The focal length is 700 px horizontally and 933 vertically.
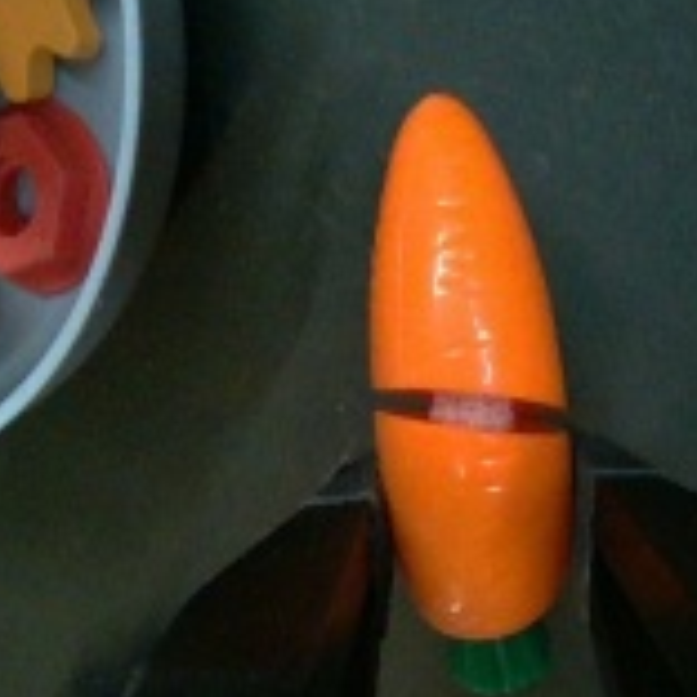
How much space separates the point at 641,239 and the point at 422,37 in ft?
0.20

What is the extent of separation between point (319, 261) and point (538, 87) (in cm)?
5.8

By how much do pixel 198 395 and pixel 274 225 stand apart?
3.6 centimetres

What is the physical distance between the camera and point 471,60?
155mm

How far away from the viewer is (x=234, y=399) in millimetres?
172

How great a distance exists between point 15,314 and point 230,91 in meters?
0.06

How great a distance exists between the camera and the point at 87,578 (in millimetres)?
183

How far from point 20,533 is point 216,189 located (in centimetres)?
8.2

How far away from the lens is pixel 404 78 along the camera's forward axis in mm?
157

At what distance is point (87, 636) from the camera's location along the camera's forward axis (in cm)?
18.5

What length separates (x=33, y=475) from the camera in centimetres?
18.2

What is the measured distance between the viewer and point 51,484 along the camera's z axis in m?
0.18

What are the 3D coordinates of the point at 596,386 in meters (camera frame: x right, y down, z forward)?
(0.059, 0.007, 0.162)

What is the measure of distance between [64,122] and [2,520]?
0.08 meters

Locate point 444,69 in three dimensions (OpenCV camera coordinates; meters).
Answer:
(0.022, -0.046, 0.156)

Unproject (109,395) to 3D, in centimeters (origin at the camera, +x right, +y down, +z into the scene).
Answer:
(-5.6, 0.9, 17.6)

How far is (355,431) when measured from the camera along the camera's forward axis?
168 millimetres

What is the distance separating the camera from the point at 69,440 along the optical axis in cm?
17.9
